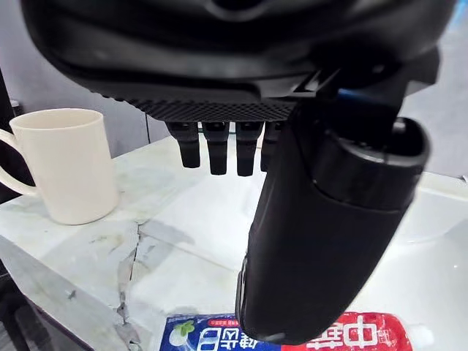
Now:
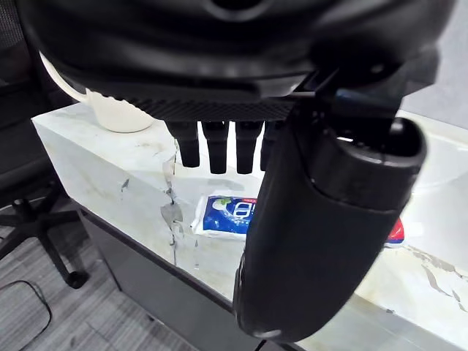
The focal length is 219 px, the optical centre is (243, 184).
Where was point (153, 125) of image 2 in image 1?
[116, 209]
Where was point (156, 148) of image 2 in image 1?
[114, 242]
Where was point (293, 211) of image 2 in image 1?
on the gripper
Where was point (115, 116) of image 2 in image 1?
[67, 210]
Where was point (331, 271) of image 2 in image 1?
on the gripper
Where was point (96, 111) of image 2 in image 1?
[47, 205]
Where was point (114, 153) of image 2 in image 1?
[61, 256]
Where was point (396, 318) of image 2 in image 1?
out of view
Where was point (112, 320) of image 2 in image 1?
out of view
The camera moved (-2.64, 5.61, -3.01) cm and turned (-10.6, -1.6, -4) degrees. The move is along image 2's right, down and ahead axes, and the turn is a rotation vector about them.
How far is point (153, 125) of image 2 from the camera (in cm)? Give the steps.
Match in image 1: (116, 209)
Lens distortion: small
Without the rotation = (116, 209) rotated by (10.6, 1.6, 4) degrees = (124, 160)
Disparity in y = 160 - 125 = 35 px
Pixels from centre = 160 - 184 = -24 px
Depth = (focal length * move down - pixels from centre * move ahead) / disparity = (219 * 5.61 - (-24) * (-3.01)) / 35 = (1228.59 - 72.24) / 35 = 1156.35 / 35 = 33.0 cm
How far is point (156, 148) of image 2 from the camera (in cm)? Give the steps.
Match in image 1: (114, 242)
Lens distortion: small
Without the rotation = (114, 242) rotated by (10.6, 1.6, 4) degrees = (123, 191)
Disparity in y = 191 - 148 = 43 px
Pixels from centre = 191 - 184 = 7 px
Depth = (focal length * move down - pixels from centre * move ahead) / disparity = (219 * 5.61 - 7 * (-3.01)) / 43 = (1228.59 - (-21.07)) / 43 = 1249.66 / 43 = 29.1 cm
